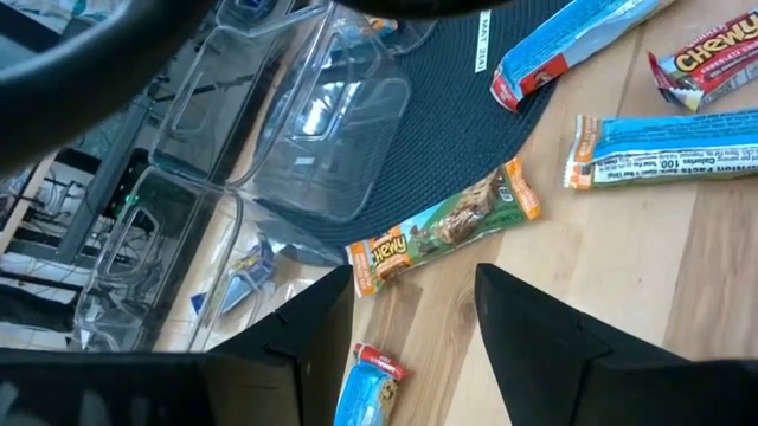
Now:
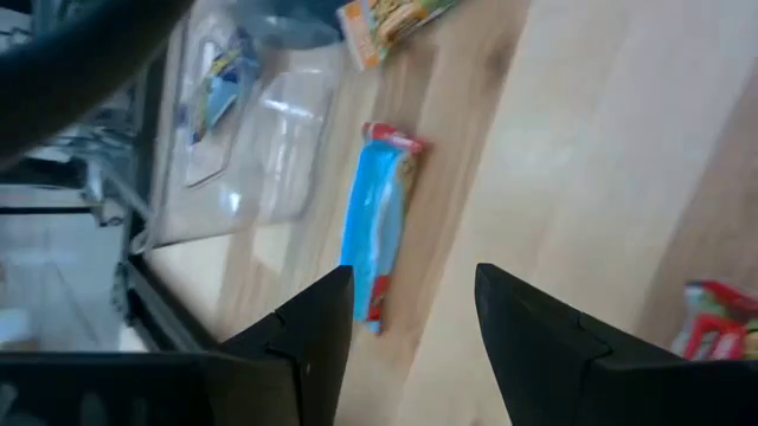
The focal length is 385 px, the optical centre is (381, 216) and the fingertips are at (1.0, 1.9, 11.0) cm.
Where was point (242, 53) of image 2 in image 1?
[260, 262]
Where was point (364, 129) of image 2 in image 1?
[355, 349]
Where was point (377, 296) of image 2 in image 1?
out of view
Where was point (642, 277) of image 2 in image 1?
out of view
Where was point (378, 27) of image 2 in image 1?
[375, 266]
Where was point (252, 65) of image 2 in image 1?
[267, 271]
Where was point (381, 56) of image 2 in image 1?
[376, 288]
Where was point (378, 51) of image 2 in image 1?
[374, 284]
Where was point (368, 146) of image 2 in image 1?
[357, 365]
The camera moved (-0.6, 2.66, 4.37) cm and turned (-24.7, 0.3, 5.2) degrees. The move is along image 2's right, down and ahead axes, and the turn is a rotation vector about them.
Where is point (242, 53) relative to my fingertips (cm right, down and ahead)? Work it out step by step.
In image 1: (260, 262)
Lens distortion: small
Corrected for the turn = (260, 262) rotated by (24.7, -0.3, -5.2) degrees = (250, 104)
Parallax in y = 104 - 53 = 51 px
Pixels from centre = 104 - 216 = -112 px
Depth = (focal length × move down - pixels from centre × move ahead) / parallax = (385 × 2.66 - (-112) × 4.37) / 51 = (1024.1 - (-489.44)) / 51 = 1513.54 / 51 = 29.7 cm
Right of the camera ≈ -10.8 cm
Down from the camera ≈ -12.7 cm
From the fingertips = (right, down, depth) - fingertips = (-10.8, -12.7, 29.7) - (1.0, 1.9, 11.0) = (-11.8, -14.6, 18.7) cm
Would the fingertips close on that exact spot? no
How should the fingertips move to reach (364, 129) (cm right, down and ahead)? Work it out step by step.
In image 1: (355, 349)
Lens distortion: small
Corrected for the turn = (355, 349) rotated by (24.7, -0.3, -5.2) degrees = (358, 180)
Parallax in y = 180 - 129 = 51 px
Pixels from centre = 180 - 216 = -36 px
Depth = (focal length × move down - pixels from centre × move ahead) / parallax = (385 × 2.66 - (-36) × 4.37) / 51 = (1024.1 - (-157.32)) / 51 = 1181.42 / 51 = 23.2 cm
Right of the camera = (x - centre x) × depth / focal length = (364 - 381) × 23.2 / 385 = -1.0 cm
Down from the camera = (y - centre y) × depth / focal length = (129 - 216) × 23.2 / 385 = -5.2 cm
From the fingertips = (right, down, depth) - fingertips = (-1.0, -5.2, 23.2) - (1.0, 1.9, 11.0) = (-2.0, -7.1, 12.2) cm
Would the fingertips close on that exact spot? no
